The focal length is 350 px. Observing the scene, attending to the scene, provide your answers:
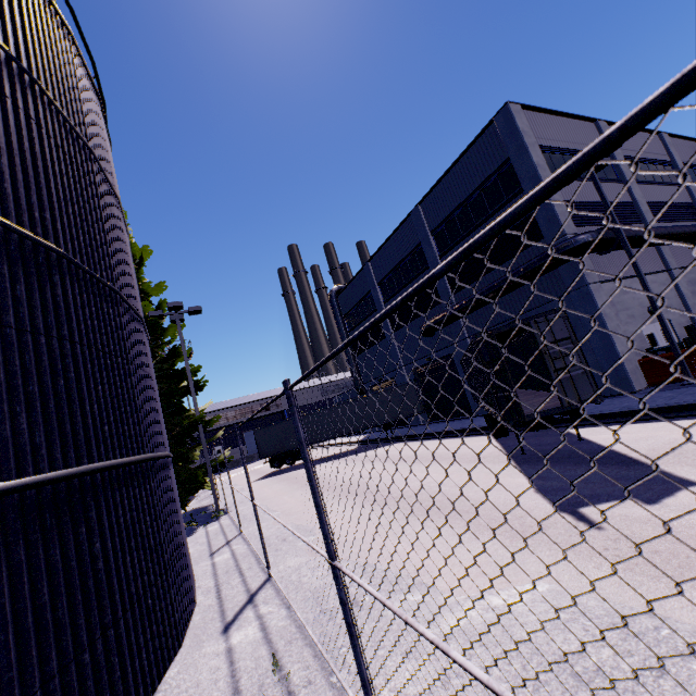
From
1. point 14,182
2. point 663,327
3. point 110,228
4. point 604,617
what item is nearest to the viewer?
point 604,617

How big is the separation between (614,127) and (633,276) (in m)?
21.9

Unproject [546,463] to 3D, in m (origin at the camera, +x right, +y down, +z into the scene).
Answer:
(0.59, 0.34, 1.03)

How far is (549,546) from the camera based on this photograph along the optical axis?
5344 millimetres

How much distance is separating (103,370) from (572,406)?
31.5ft

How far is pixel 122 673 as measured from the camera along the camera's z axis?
402 cm

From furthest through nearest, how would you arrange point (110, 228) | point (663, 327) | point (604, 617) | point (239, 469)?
point (239, 469) → point (663, 327) → point (110, 228) → point (604, 617)

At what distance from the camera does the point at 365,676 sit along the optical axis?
9.42ft

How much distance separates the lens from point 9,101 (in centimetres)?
491

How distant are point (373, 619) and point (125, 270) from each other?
792 centimetres

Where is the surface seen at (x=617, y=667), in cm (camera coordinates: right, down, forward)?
(231, 273, 298)

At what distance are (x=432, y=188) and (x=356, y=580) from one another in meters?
24.4

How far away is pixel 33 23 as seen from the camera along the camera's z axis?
605 centimetres

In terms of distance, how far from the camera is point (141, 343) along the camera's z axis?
24.3 ft

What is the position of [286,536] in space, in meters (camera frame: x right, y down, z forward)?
(-1.68, 5.16, 9.51)

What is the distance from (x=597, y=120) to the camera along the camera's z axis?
68.9ft

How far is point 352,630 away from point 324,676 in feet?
5.29

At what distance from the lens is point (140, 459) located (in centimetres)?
561

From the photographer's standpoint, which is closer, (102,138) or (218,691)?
(218,691)

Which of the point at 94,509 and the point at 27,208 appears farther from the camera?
the point at 27,208

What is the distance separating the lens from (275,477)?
78.5 feet

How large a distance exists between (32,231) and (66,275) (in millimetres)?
662

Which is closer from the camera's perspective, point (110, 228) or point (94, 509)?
point (94, 509)
